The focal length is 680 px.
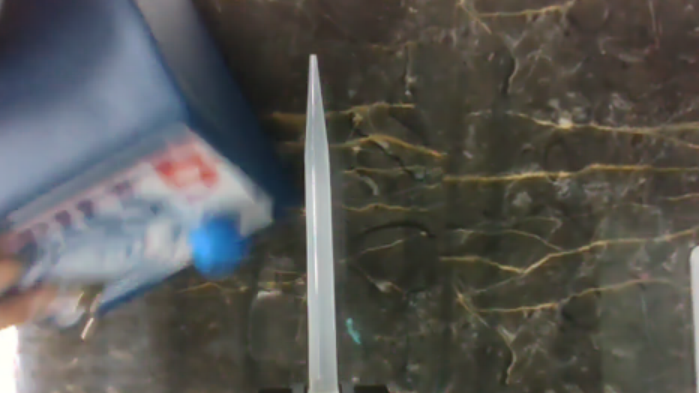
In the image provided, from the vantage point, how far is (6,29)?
0.678 feet

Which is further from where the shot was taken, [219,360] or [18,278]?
[219,360]

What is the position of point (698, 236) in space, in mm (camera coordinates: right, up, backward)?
(172, -20, -341)

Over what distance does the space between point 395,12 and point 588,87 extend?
10.2cm

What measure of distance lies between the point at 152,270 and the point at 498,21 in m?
0.202

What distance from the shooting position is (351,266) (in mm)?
345

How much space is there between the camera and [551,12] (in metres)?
0.336

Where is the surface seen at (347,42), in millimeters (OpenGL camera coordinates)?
(-1, 76, -337)

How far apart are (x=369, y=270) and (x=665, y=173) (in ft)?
0.503

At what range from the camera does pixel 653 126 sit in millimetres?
338

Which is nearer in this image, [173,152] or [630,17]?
[173,152]

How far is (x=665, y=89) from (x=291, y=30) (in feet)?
0.607

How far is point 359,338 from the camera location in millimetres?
346

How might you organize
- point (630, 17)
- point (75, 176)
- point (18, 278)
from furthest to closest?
point (630, 17)
point (18, 278)
point (75, 176)

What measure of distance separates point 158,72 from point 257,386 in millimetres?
197

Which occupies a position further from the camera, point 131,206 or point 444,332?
point 444,332

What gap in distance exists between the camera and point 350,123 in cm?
34.0

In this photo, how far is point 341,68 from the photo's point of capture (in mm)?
338

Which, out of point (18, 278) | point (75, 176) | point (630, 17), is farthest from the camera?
point (630, 17)

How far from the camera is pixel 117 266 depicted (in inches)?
10.13

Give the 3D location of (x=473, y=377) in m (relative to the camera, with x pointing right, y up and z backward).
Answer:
(0.063, -0.092, -0.346)

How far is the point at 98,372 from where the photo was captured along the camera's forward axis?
13.74 inches

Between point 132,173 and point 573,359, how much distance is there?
0.240m
